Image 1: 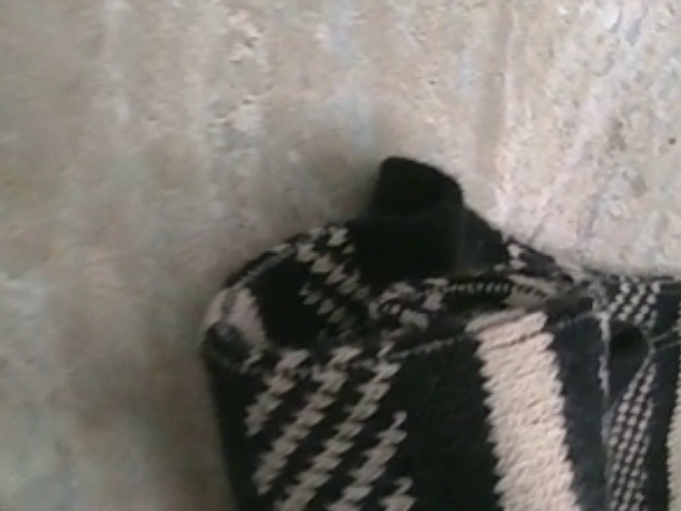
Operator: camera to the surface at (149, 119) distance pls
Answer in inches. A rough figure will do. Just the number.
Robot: 4
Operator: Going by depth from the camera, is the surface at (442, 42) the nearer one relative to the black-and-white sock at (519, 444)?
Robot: No.
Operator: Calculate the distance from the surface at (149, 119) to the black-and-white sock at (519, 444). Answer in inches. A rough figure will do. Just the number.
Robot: 2
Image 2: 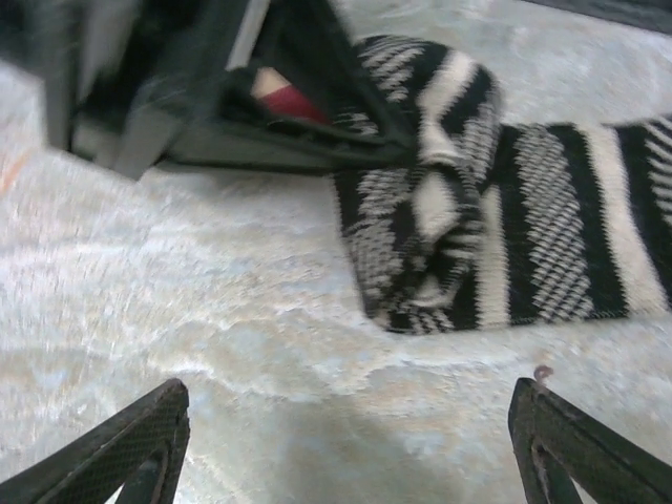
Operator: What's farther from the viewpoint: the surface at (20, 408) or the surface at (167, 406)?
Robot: surface at (20, 408)
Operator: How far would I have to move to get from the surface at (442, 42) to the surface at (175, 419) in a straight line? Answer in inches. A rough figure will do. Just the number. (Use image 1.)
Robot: 3
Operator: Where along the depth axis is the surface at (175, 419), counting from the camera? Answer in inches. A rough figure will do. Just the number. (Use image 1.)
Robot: 4
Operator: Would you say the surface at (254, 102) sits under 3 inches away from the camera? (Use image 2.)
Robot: No.
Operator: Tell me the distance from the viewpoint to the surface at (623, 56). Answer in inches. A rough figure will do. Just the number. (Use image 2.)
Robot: 8
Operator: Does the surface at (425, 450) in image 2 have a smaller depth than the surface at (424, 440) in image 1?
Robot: No.
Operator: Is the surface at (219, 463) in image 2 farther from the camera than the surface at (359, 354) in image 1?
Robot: Yes.
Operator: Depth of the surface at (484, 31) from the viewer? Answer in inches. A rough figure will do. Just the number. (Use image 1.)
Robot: 6
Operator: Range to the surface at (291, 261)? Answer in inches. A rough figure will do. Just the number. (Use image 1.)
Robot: 5
